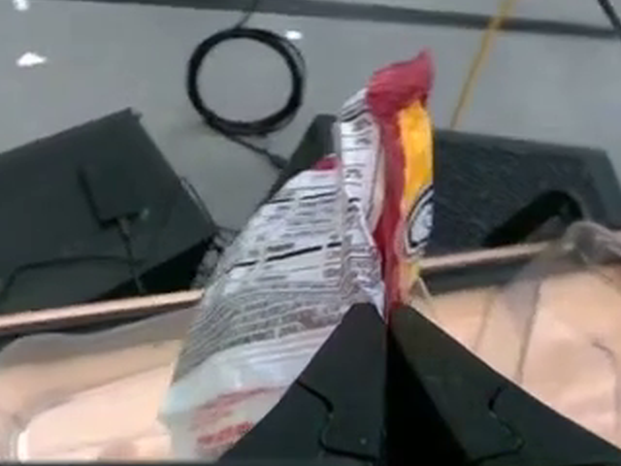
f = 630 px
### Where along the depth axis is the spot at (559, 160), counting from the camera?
Approximately 1.09 meters

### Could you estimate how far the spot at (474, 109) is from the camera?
Approximately 1.93 meters

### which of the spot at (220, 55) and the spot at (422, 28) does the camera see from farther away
The spot at (422, 28)

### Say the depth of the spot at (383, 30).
Approximately 1.94 meters

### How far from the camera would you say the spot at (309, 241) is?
Approximately 0.13 meters

